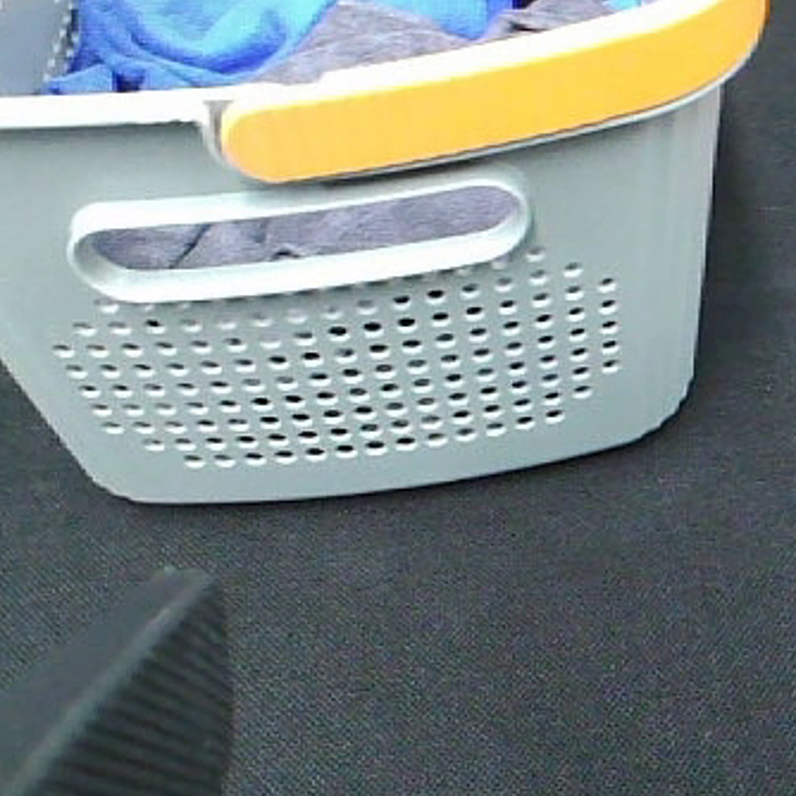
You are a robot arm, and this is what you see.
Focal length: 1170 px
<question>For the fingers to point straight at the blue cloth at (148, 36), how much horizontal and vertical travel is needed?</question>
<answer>left: 16.2 centimeters, up: 1.8 centimeters</answer>
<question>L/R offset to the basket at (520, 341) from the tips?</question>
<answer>left: 0.9 centimeters</answer>
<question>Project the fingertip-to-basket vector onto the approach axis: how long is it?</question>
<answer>24.5 centimeters</answer>
